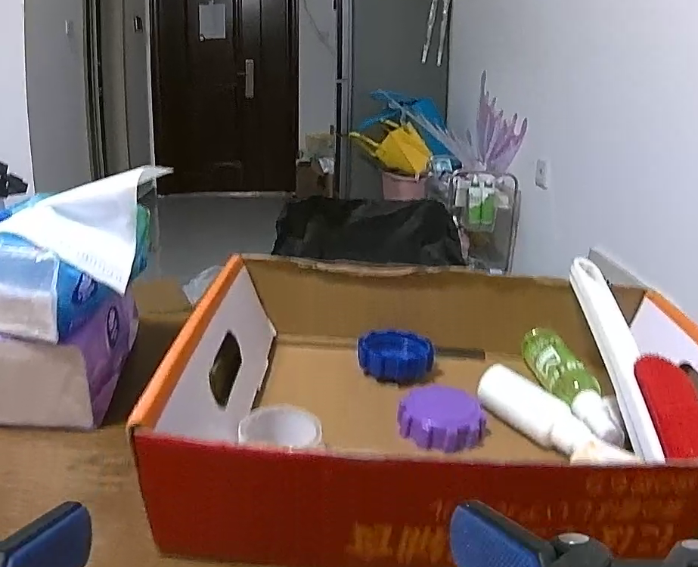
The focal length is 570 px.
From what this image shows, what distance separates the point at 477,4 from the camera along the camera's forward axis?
7.461 ft

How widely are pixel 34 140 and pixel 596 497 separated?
268.5 centimetres

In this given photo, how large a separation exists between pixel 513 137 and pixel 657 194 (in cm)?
91.4

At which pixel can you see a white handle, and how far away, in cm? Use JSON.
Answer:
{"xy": [618, 358], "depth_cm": 32.1}

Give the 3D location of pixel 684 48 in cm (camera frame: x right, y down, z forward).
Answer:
(72.0, -52.1, 97.5)

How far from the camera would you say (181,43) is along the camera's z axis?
412.1 cm

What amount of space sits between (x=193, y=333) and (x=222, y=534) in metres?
0.11

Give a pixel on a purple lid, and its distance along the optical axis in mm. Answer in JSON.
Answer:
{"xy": [442, 416], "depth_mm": 319}

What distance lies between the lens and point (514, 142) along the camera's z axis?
1.96m

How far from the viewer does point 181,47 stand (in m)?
4.14

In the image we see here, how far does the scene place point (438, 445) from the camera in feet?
1.02

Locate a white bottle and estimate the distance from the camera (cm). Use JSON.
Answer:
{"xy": [532, 404], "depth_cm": 32.2}

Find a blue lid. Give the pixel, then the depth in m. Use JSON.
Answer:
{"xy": [395, 354], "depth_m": 0.395}

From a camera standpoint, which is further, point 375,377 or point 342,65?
point 342,65

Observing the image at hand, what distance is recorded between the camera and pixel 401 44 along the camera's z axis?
2722 millimetres

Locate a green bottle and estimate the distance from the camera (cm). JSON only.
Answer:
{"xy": [555, 365], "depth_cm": 36.7}

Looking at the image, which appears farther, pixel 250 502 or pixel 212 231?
pixel 212 231

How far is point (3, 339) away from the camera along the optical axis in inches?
10.99

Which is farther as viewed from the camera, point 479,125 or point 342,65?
point 342,65

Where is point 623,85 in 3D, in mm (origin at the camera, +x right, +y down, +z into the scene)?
(693, -511, 1241)

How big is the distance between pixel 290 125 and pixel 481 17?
8.086ft

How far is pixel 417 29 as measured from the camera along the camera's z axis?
269.6cm
